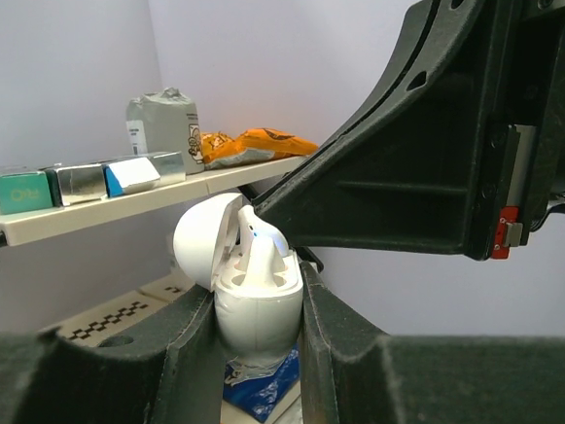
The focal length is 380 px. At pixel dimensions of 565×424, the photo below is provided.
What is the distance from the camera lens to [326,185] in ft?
0.468

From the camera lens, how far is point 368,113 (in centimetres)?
15.3

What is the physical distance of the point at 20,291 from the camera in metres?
0.561

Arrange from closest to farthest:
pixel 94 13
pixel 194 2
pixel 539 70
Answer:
1. pixel 539 70
2. pixel 94 13
3. pixel 194 2

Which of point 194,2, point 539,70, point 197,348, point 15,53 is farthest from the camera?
point 194,2

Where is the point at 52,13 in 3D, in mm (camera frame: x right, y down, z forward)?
(-369, -318, 610)

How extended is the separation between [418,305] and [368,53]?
1.541ft

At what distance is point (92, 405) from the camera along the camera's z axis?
1.81 inches

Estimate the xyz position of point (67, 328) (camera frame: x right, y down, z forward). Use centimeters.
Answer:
(-32.9, 17.8, 57.0)

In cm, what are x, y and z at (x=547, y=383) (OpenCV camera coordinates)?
(2.2, 1.4, 3.1)

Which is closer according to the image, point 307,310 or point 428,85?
point 307,310

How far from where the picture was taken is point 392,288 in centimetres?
74.0

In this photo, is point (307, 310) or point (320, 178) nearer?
point (307, 310)

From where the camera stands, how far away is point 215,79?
2.588 ft

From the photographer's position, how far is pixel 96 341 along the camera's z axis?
0.526m

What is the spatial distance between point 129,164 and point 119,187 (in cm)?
3.3

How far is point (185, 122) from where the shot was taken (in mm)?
593

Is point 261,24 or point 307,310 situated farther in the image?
point 261,24

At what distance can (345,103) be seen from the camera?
69.2cm

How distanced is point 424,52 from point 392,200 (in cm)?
5.7

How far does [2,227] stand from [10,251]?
26.9 cm

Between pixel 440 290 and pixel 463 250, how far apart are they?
24.17 inches

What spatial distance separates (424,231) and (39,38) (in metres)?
0.679
